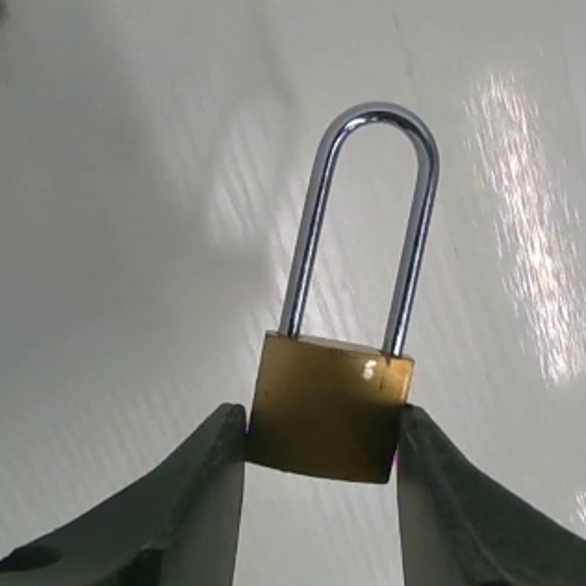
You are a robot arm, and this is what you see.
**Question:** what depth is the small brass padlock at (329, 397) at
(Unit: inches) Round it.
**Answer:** In this image, the depth of the small brass padlock at (329, 397) is roughly 6 in.

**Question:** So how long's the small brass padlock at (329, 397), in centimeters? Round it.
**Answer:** The actual length of the small brass padlock at (329, 397) is close to 7 cm.

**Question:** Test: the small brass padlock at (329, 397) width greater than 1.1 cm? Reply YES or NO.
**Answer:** YES

